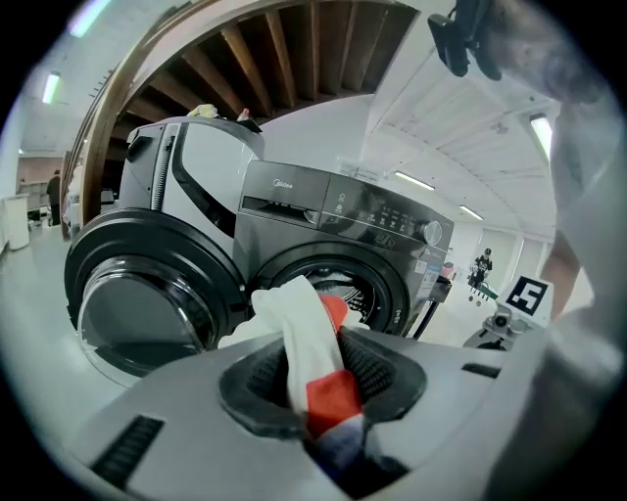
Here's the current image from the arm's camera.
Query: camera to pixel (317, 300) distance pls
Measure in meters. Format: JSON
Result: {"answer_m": 0.106}
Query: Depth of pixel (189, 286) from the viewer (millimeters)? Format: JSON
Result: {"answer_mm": 246}
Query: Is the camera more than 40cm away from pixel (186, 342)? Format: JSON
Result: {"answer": false}
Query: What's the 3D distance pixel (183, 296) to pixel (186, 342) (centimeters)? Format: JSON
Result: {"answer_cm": 8.8}
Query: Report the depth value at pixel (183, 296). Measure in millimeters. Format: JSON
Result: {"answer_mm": 227}
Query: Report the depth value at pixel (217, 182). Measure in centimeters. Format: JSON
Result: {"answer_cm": 47.5}
